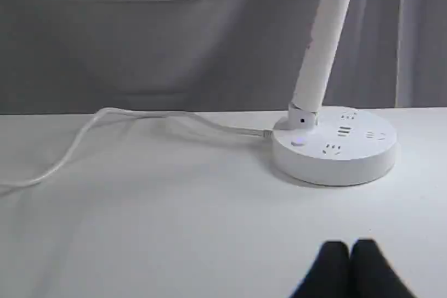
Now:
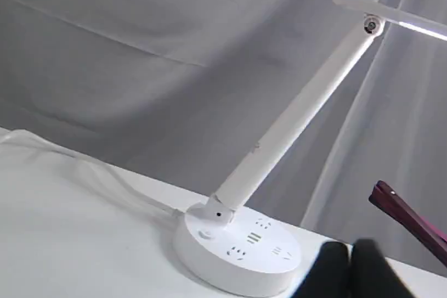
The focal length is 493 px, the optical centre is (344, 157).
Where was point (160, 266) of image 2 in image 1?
[269, 183]
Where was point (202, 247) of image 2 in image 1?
[298, 154]
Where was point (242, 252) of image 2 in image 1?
[337, 147]
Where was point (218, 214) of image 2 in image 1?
[302, 120]
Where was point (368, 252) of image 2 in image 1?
on the gripper
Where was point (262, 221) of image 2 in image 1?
[347, 113]
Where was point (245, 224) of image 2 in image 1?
[332, 121]
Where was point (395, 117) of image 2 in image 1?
out of view
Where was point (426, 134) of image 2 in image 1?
out of view
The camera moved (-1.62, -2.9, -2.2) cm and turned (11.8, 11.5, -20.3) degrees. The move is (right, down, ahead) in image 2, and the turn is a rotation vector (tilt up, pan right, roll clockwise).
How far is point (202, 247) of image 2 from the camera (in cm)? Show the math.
Same point in image 1: (298, 154)
Lens distortion: small
Without the rotation = (298, 154) rotated by (-11.8, -11.5, 20.3) degrees = (181, 222)
Shift in y = 222 - 247 = -25 px
Pixels from centre = 222 - 157 = 65 px
Depth = (focal length * move down - pixels from centre * move ahead) / shift = (493 * (-2.9) - 65 * (-2.2)) / (-25) = (-1429.7 - (-143)) / (-25) = -1286.7 / (-25) = 51.5 cm
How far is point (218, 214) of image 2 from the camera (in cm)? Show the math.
Same point in image 1: (302, 120)
Lens distortion: small
Without the rotation = (302, 120) rotated by (-11.8, -11.5, 20.3) degrees = (199, 190)
Shift in y = 190 - 214 = -24 px
Pixels from centre = 190 - 157 = 33 px
Depth = (focal length * move down - pixels from centre * move ahead) / shift = (493 * (-2.9) - 33 * (-2.2)) / (-24) = (-1429.7 - (-72.6)) / (-24) = -1357.1 / (-24) = 56.5 cm
